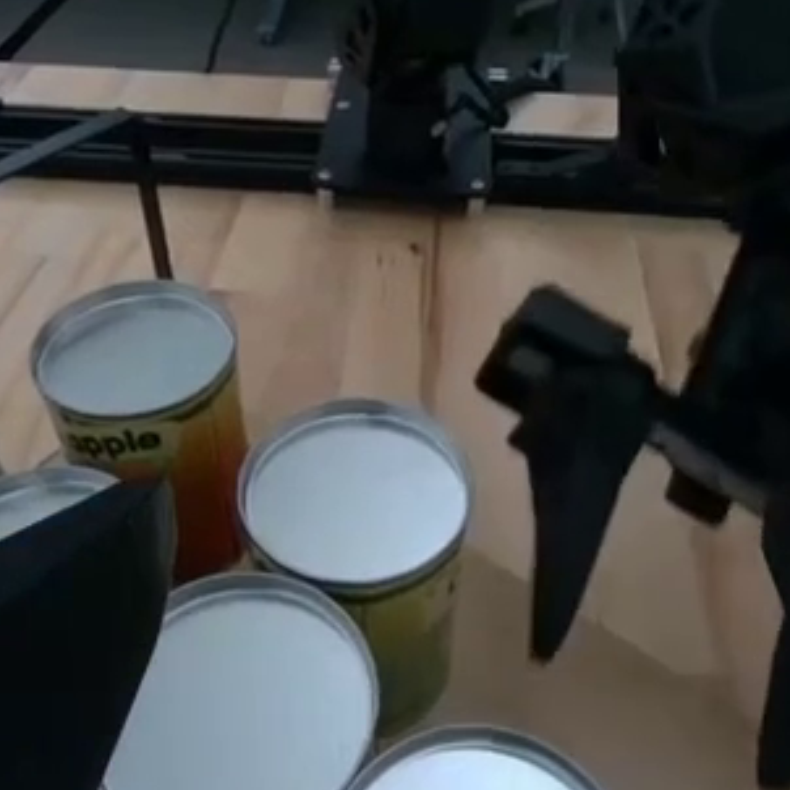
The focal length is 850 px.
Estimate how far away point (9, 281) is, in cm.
53.2
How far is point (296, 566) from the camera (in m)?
0.221
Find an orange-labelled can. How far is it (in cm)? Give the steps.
Pixel: (137, 346)
Endpoints: (62, 441), (242, 424)
Size in pixels = sqrt((242 - 62)^2 + (441 - 424)^2) = 181 px
Physical size: about 5.7 cm
Distance from the camera = focal length * physical size / size in pixels = 850 * 5.7 / 181 = 26.8 cm
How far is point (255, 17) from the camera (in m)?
3.009
